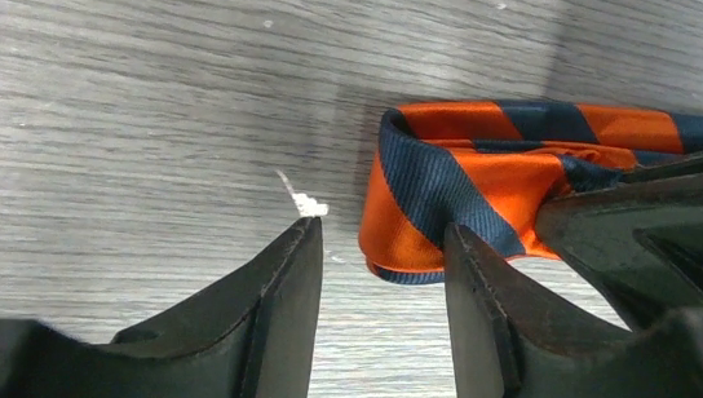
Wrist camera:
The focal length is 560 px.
<question>Less than 0.097 meters between the lens and point <49, 65>? Answer in JSON.</question>
<answer>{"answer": false}</answer>
<question>Depth of point <406, 76> from the viewer? I need it in metres. Answer in JSON.</question>
<answer>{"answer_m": 0.153}</answer>
<question>which one is more distant point <88, 283> or point <533, 392>
Answer in JSON.</question>
<answer>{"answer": "point <88, 283>"}</answer>
